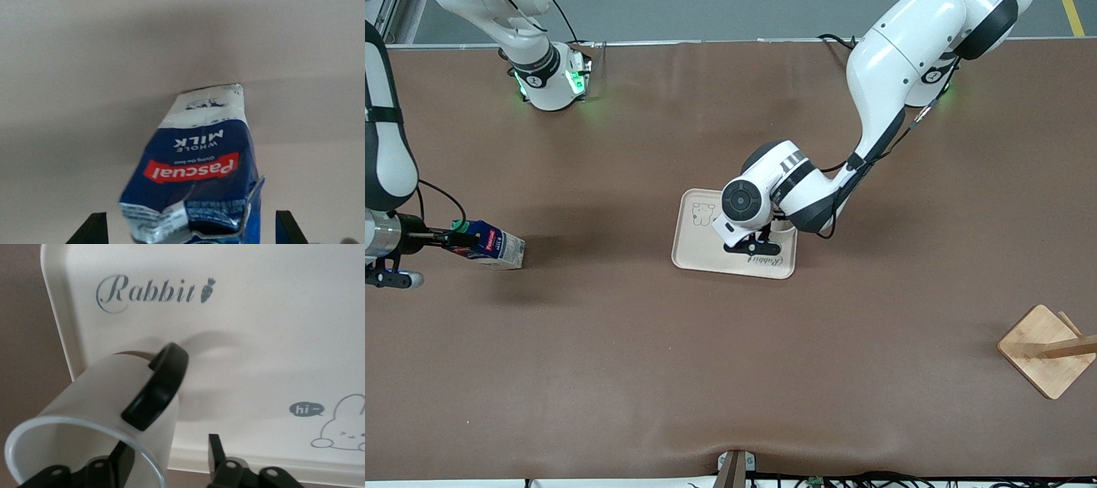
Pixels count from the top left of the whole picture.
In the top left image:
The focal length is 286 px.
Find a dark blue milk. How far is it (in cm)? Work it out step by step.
Position in the image: (194, 178)
Endpoints: (120, 209), (258, 175)
Apparent span = sqrt((258 - 120)^2 + (209 - 175)^2) = 142 px
True span ≈ 7.8 cm
Depth = focal length * true span / apparent span = 286 * 7.8 / 142 = 15.7 cm
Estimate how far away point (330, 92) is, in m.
0.31
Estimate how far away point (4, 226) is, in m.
0.44
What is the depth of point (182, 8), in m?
0.28
